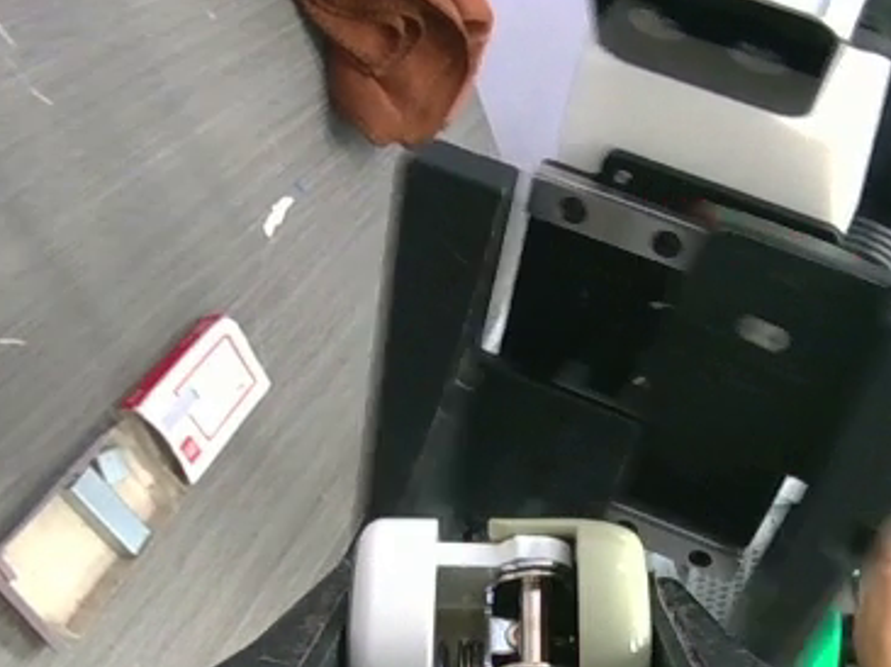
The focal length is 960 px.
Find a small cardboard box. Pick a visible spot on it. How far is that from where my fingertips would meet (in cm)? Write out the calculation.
Where the fingertips would meet: at (497, 587), depth ≈ 14.9 cm
Small cardboard box: at (59, 565), depth ≈ 33.0 cm
Forward = object depth − fingertip depth = 33.0 − 14.9 = 18.1 cm
Right of the fingertips ≈ -15.5 cm
Down from the fingertips ≈ 1.3 cm
Straight-line distance = √(forward² + right² + down²) = √(18.1² + (-15.5)² + 1.3²) = 23.9 cm
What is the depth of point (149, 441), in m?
0.363
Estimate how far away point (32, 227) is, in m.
0.337
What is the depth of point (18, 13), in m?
0.341
